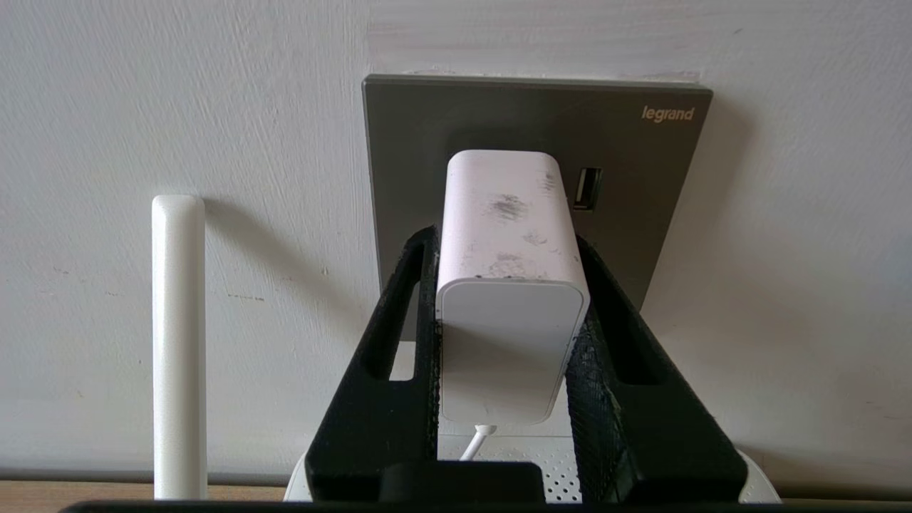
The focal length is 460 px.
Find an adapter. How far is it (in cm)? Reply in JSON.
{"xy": [509, 284], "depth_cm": 9.0}
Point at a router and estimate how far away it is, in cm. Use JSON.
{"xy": [558, 472], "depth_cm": 20.2}
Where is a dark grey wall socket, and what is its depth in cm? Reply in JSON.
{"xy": [641, 199], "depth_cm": 13.1}
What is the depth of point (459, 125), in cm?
11.9
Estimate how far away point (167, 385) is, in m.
0.138
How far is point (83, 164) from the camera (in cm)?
13.6
